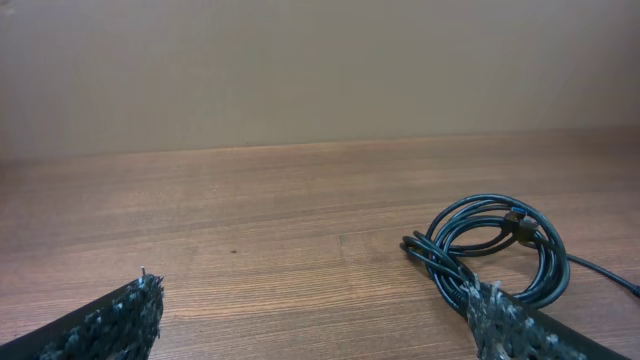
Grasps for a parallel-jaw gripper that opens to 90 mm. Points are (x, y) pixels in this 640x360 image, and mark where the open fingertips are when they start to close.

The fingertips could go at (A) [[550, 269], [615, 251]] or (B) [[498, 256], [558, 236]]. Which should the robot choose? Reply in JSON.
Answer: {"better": "B", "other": "slips"}

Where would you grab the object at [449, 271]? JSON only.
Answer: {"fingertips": [[479, 241], [564, 239]]}

